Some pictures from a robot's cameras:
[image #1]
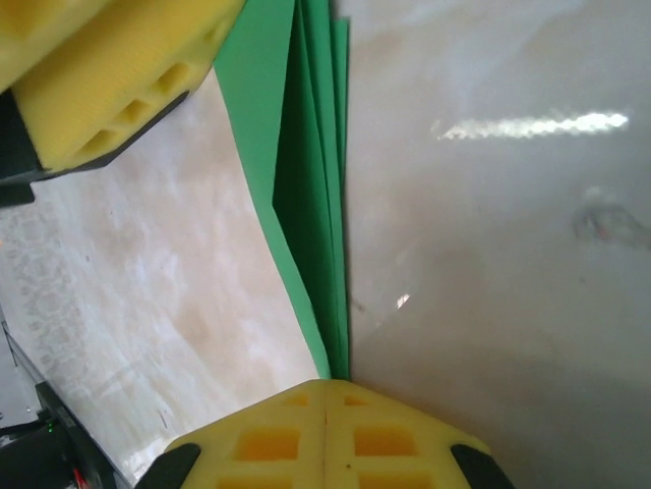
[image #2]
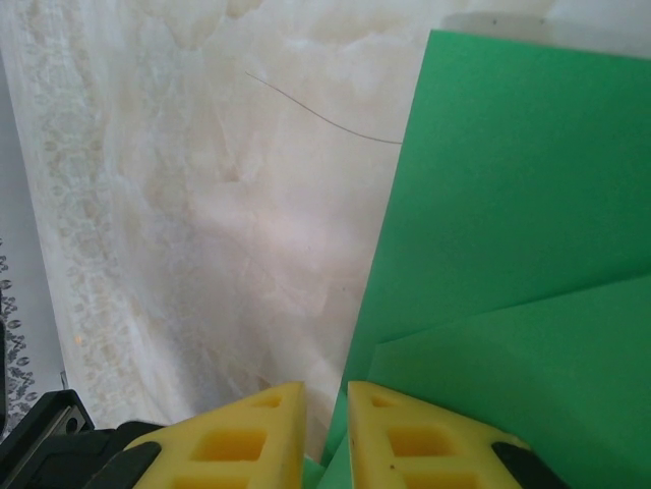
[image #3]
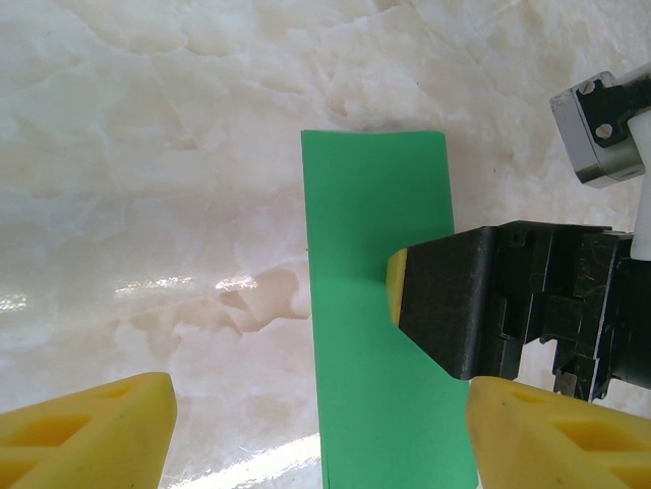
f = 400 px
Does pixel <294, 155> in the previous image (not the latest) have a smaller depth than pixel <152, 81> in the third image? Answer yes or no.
yes
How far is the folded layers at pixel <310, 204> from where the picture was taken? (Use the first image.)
8.5 centimetres
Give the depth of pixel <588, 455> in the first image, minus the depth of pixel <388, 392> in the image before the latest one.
-2.1 centimetres
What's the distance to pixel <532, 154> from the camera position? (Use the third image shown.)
31.2 centimetres
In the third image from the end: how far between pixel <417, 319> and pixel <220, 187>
6.5 centimetres
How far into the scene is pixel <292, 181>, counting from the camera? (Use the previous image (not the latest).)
10.0 centimetres
